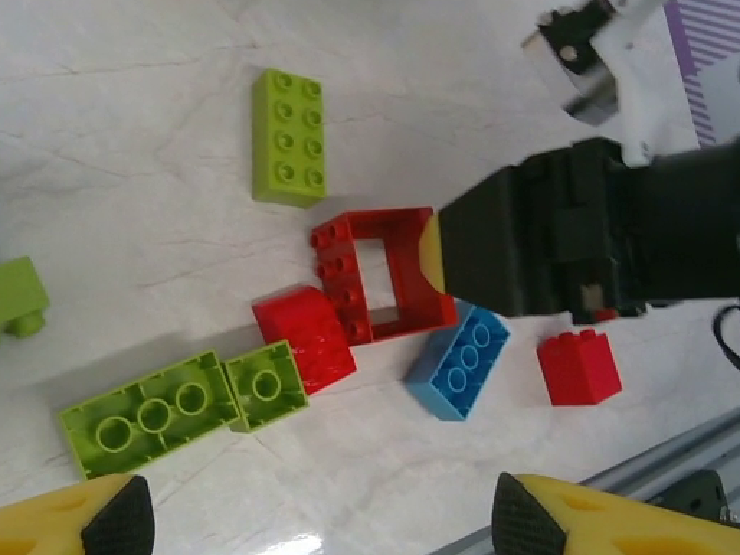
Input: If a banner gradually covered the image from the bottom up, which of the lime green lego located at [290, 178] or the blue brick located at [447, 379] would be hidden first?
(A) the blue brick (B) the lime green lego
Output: A
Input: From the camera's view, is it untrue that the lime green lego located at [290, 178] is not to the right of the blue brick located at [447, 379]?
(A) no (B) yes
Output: A
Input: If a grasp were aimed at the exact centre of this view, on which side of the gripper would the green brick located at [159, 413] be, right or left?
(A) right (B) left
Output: B
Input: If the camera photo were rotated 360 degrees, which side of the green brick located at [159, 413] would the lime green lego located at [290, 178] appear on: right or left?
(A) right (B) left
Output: A
